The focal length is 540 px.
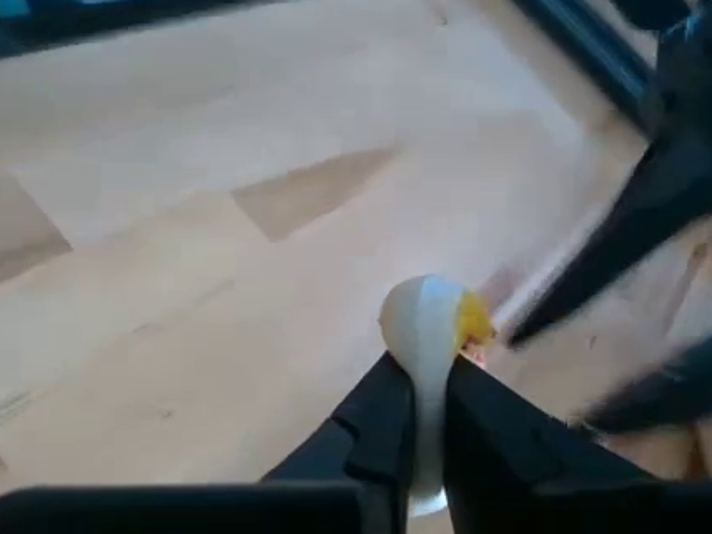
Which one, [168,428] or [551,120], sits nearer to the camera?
[168,428]

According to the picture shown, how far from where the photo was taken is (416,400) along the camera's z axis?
0.089 metres

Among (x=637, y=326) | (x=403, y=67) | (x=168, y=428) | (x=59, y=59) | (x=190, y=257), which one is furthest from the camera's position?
(x=403, y=67)

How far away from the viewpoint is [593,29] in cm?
48.0

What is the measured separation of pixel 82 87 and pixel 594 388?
29.3 centimetres

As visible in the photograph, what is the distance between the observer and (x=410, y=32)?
386mm

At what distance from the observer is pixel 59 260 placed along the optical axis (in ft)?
0.679

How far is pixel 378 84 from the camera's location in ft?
1.117

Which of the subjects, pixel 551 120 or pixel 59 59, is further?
pixel 551 120

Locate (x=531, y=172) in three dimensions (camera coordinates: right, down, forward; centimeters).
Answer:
(11.8, -6.3, 35.9)

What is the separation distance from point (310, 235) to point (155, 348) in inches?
3.52

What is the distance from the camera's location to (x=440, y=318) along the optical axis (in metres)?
0.104

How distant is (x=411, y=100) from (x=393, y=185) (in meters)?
0.078

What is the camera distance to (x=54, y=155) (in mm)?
228

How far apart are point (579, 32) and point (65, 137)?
43.0 centimetres

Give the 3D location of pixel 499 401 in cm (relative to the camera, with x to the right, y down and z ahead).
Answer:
(2.1, 2.0, 7.8)

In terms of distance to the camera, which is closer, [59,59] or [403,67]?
[59,59]

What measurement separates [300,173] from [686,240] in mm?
300

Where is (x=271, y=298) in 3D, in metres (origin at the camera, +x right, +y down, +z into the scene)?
(-0.036, 0.014, 0.234)

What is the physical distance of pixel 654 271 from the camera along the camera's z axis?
1.175 feet

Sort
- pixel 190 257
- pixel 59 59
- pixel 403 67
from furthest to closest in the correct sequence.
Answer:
pixel 403 67 → pixel 59 59 → pixel 190 257

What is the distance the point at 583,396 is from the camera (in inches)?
10.83

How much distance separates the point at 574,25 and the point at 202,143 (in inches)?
14.88
